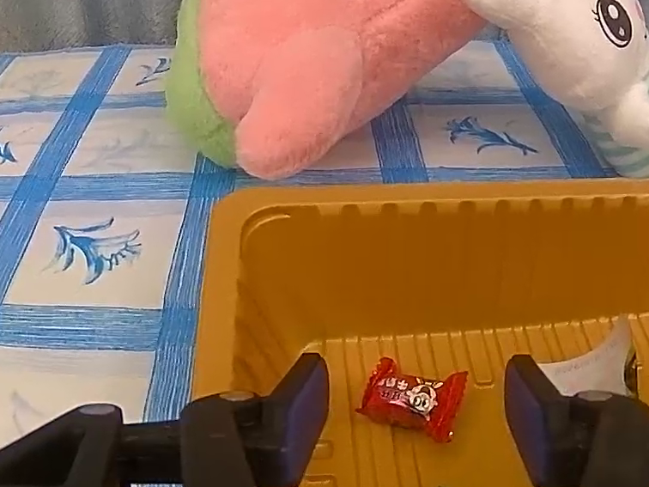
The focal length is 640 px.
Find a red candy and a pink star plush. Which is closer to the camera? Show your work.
Red candy: pixel (410, 398), depth ≈ 23.5 cm
Pink star plush: pixel (333, 46), depth ≈ 31.1 cm
Comparison: 23.5 < 31.1
Answer: red candy
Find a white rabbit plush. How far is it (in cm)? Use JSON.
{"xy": [617, 55], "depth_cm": 32.2}
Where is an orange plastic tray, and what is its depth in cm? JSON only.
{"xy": [506, 218], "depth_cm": 25.8}
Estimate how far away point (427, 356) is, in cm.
27.2
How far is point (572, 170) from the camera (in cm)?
40.3
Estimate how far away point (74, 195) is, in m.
0.34
